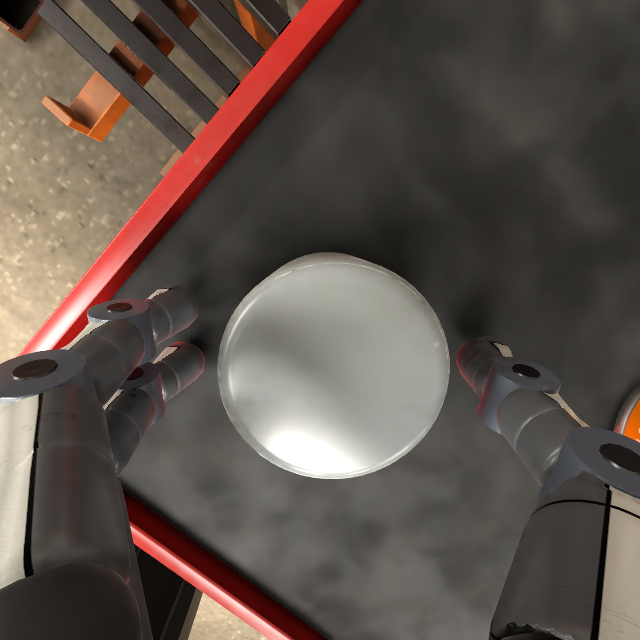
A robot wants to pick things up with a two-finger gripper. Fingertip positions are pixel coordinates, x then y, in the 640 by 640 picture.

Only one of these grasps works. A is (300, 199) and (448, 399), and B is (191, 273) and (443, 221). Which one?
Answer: A

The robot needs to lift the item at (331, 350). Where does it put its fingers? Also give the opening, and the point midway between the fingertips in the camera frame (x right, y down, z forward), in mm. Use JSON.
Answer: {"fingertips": [[210, 361], [450, 328]], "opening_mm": 85, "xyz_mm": [3, 9, 118]}

